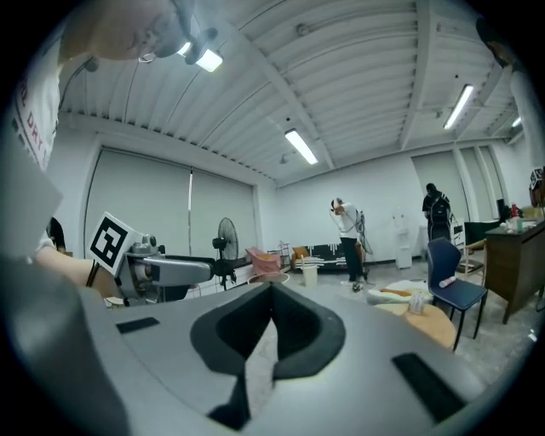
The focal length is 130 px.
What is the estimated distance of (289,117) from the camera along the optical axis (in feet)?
5.922

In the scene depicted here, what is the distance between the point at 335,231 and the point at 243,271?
2.636 metres

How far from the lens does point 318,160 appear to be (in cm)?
322.6

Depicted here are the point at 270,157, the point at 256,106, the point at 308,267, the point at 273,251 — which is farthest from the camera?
the point at 273,251

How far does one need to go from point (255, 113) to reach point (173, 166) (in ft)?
5.835

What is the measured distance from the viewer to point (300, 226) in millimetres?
3922

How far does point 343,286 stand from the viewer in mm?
2011

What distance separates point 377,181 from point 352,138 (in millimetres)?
1351

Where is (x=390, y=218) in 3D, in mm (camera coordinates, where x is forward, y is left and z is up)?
(2572, -2904, -7)

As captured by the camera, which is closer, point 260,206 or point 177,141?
point 177,141

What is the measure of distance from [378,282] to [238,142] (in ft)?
12.266

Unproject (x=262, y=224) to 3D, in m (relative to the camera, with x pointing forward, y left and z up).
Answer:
(3.530, 0.323, -0.174)

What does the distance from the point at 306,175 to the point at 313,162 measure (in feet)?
3.672

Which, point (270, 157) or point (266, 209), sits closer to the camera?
point (270, 157)

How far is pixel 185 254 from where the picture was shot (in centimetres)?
201.5

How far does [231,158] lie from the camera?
278.3 cm

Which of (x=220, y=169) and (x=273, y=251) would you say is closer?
(x=220, y=169)

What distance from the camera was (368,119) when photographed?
1723mm

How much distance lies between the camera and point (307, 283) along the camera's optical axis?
229.0 cm

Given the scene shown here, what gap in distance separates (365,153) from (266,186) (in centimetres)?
299.3

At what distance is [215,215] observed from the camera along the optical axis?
2672mm

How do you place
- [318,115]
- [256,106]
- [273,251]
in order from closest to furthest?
[256,106]
[318,115]
[273,251]

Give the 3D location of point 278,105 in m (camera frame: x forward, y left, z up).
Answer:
(1.545, -0.067, 1.680)
